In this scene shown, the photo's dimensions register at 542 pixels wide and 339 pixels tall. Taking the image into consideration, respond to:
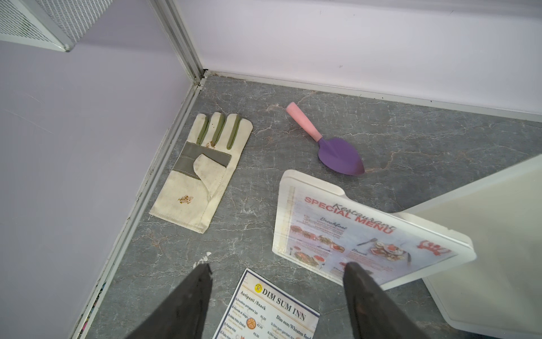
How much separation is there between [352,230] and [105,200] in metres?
0.448

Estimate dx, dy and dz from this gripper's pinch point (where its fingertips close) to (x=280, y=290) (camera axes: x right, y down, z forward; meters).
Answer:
(0.012, 0.150, 0.233)

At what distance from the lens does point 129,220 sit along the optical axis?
1.300ft

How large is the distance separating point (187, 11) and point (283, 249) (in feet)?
1.742

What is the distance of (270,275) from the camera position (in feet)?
1.112

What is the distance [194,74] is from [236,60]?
0.441ft

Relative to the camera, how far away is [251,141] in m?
0.447

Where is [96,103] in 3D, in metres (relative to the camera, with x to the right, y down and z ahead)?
(-0.317, -0.107, 0.340)

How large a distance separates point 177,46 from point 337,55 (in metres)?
0.402

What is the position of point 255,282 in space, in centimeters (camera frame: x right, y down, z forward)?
(-3.1, 19.0, 33.5)

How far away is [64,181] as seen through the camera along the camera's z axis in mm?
310

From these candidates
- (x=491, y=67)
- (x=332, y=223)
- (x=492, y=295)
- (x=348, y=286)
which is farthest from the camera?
(x=491, y=67)

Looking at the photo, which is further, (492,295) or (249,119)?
(249,119)

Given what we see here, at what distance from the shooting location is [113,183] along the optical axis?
385 millimetres

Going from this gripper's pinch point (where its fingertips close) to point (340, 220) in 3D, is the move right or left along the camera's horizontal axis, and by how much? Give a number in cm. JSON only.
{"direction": "right", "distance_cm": 6.8}

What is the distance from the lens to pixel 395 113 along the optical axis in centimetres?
45.3

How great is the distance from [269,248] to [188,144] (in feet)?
0.936

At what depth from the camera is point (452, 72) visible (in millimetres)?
413

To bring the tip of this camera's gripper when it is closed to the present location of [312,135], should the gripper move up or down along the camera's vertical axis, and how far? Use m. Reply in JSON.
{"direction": "up", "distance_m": 0.116}

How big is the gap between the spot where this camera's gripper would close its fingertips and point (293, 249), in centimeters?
21.9

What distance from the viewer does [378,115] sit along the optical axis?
45.3cm

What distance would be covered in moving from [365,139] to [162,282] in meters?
0.490

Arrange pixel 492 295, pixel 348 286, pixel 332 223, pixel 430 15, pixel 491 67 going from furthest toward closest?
pixel 491 67
pixel 430 15
pixel 492 295
pixel 332 223
pixel 348 286

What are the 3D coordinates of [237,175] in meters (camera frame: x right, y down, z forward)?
(-0.077, 0.017, 0.417)

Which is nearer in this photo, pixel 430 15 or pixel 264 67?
pixel 430 15

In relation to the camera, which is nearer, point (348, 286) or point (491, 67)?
point (348, 286)

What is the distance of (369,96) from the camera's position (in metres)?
0.477
